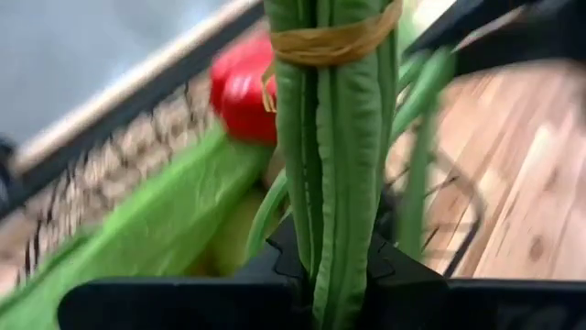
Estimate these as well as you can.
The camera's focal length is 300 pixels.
Input: Which one is farther, camera-wise: the spot at (118, 181) or the spot at (554, 185)?
Output: It would be the spot at (554, 185).
Input: Which one is farther, camera-wise: the spot at (167, 164) or the red pepper at (244, 87)?
Output: It would be the spot at (167, 164).
Input: Which one is farther, camera-wise: the spot at (321, 143) or the spot at (497, 166)?
Output: It would be the spot at (497, 166).
Input: Which one is farther, camera-wise: the spot at (292, 181) or the spot at (478, 192)?
Output: It would be the spot at (478, 192).
Input: The spot at (118, 181) is how far from the red pepper at (244, 87)? No need to be exact.
Output: Around 18 centimeters, point to point.
